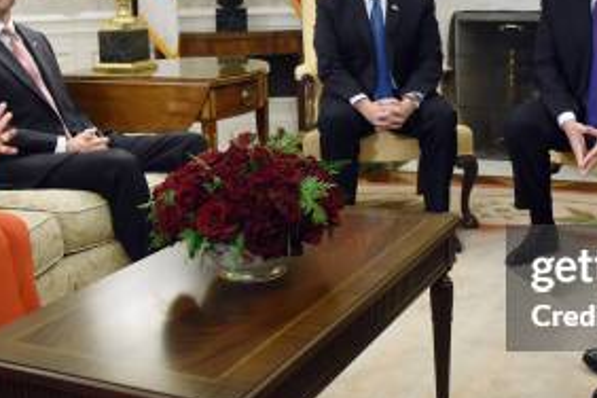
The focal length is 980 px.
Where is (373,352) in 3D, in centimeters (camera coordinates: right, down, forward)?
(27, 54, 352)

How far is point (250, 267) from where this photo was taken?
239 cm

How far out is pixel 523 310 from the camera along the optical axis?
3978mm

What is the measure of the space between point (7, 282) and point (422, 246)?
117 centimetres

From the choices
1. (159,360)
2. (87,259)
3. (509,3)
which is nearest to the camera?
(159,360)

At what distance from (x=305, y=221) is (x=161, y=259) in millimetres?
512

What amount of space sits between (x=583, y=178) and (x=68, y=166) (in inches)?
129

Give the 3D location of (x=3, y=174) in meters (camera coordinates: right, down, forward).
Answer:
(-1.09, -0.09, 3.77)

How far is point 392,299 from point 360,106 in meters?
2.17

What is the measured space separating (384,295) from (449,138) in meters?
2.29

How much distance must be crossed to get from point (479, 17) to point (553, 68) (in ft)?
6.33

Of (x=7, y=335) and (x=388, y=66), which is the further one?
(x=388, y=66)

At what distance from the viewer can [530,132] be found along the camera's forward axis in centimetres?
426

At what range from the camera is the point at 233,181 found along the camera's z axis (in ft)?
7.36

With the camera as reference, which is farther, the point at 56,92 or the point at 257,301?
the point at 56,92

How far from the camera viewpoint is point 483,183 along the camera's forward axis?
596 cm

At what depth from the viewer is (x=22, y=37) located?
13.4 ft

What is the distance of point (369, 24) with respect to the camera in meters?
4.78

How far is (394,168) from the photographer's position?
19.9ft

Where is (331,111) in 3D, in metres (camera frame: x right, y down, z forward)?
(0.15, -0.41, 4.58)

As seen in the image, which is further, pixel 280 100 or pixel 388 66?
pixel 280 100

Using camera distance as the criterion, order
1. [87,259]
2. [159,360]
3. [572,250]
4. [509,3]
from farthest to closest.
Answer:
[509,3]
[572,250]
[87,259]
[159,360]

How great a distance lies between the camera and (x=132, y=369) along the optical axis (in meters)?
1.92
